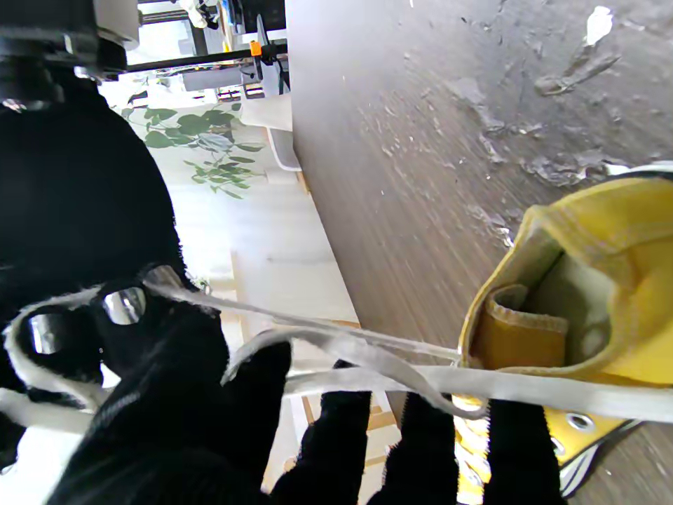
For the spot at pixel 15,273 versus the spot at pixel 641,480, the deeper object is the spot at pixel 641,480.
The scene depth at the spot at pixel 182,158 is 74.2 cm.
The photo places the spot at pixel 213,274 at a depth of 53.9 cm.
